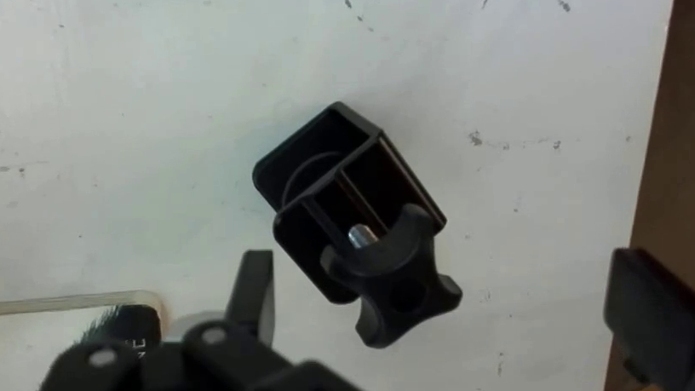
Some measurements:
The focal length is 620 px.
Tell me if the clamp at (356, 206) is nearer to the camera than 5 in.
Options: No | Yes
No

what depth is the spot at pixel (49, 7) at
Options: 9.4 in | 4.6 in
9.4 in

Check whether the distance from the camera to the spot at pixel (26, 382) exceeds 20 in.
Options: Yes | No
No

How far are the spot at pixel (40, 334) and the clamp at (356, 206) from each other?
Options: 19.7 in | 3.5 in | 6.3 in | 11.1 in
6.3 in

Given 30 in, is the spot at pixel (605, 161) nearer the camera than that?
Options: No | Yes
Yes

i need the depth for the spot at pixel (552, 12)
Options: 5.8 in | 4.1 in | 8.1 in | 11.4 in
11.4 in

